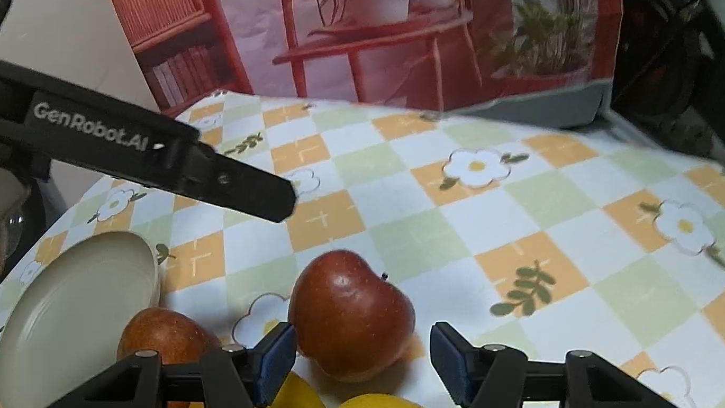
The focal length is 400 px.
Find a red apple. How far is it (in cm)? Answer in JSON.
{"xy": [352, 319], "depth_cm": 17.1}
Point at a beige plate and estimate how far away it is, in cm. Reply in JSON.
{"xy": [61, 334], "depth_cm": 25.7}
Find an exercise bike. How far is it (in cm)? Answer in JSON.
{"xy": [679, 62], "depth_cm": 75.5}
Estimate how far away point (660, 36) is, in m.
0.773
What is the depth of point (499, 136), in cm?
34.2
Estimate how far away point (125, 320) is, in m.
0.256
